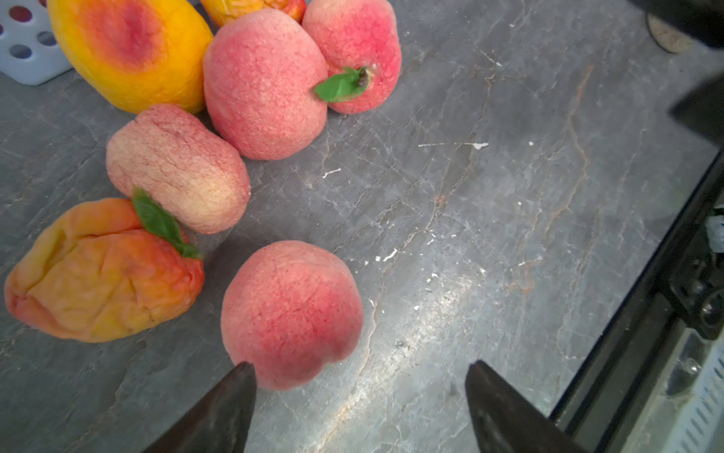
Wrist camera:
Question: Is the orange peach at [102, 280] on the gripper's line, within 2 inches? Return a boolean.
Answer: false

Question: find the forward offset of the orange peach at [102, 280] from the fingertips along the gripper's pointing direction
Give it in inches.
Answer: 1.0

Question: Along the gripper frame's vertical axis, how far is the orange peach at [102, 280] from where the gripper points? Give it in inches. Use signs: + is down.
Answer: -0.8

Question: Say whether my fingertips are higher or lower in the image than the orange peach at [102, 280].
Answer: lower

